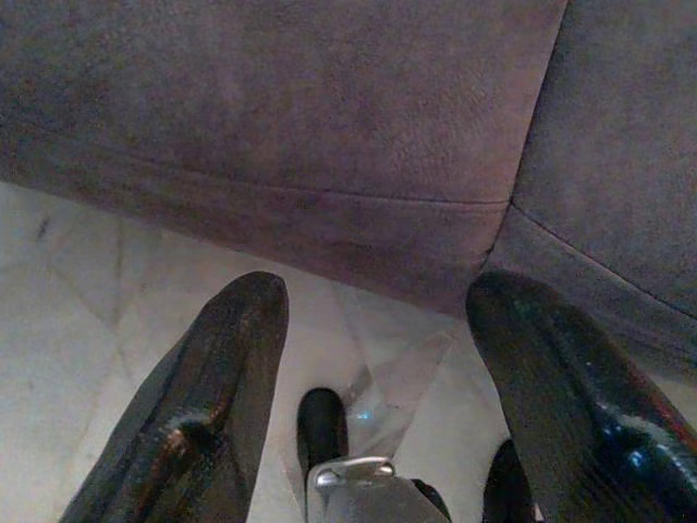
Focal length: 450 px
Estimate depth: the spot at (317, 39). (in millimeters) Approximately 239 millimeters.
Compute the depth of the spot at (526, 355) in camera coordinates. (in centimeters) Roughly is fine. Depth: 7 centimeters.
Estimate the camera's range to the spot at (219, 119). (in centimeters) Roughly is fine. 25 centimeters from the camera.
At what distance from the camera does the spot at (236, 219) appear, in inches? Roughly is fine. The spot at (236, 219) sits about 12 inches away.
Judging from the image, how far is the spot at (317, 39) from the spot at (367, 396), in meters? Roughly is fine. roughly 0.52 meters
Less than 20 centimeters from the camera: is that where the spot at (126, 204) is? no
